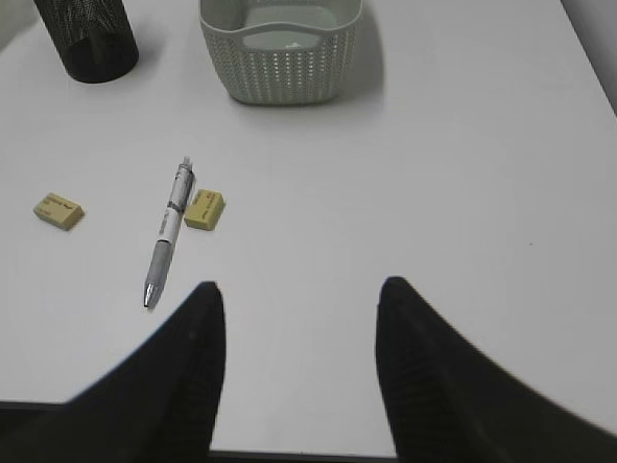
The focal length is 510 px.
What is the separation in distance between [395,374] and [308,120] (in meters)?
0.40

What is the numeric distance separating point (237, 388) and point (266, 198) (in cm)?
15.9

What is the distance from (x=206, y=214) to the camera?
0.41 metres

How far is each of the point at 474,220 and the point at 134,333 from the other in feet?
0.89

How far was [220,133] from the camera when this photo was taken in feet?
1.56

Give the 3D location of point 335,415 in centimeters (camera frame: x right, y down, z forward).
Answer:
(1.7, 11.4, 32.5)

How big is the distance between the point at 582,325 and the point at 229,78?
13.81 inches

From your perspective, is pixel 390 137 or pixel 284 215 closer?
pixel 284 215

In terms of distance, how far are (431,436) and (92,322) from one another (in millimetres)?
332

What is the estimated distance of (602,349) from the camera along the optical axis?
0.35 m

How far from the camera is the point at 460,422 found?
0.07 metres

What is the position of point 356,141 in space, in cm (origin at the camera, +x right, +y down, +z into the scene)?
(4.4, -8.2, 46.5)

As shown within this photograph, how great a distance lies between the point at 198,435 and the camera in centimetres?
9.7

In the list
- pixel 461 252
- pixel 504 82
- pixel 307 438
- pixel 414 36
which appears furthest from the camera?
pixel 414 36

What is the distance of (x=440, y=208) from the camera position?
0.42m

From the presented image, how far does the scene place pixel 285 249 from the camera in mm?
398

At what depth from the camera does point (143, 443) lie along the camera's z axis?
0.06m

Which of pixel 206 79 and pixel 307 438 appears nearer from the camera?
pixel 307 438

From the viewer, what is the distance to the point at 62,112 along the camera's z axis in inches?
19.47

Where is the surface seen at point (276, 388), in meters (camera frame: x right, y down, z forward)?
(-0.021, 0.101, 0.336)

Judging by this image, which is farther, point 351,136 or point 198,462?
point 351,136

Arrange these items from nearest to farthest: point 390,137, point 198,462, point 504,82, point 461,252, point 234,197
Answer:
1. point 198,462
2. point 461,252
3. point 234,197
4. point 390,137
5. point 504,82

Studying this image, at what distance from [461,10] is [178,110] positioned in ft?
1.12
